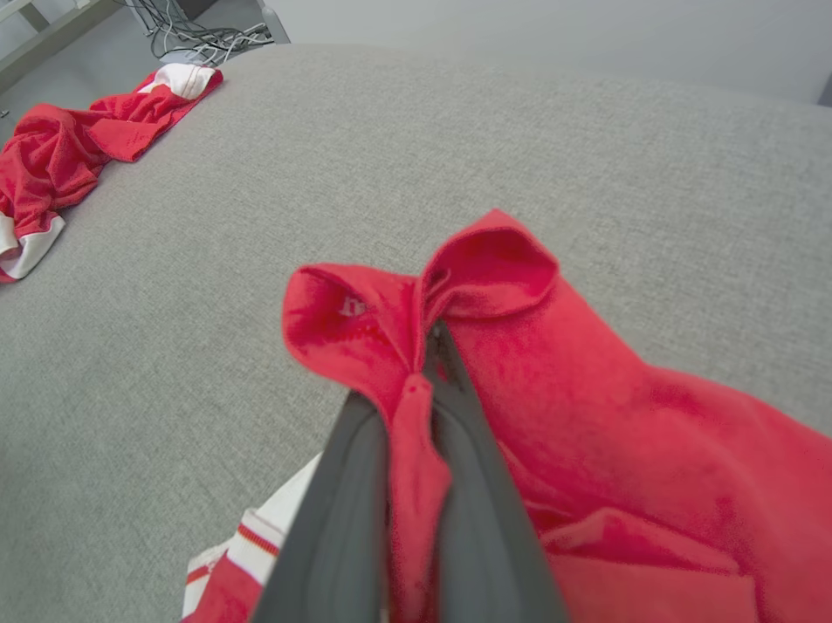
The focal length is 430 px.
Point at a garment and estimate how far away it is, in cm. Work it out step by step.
Location: (40, 176)
Endpoints: (16, 124), (85, 194)
Size in pixels = sqrt((85 - 16)**2 + (194 - 124)**2) = 98 px
Physical size ~ 7.8 cm
Depth = focal length * physical size / size in pixels = 430 * 7.8 / 98 = 34.2 cm
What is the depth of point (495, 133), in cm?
25.9
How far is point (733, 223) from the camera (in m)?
0.180
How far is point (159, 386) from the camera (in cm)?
21.7
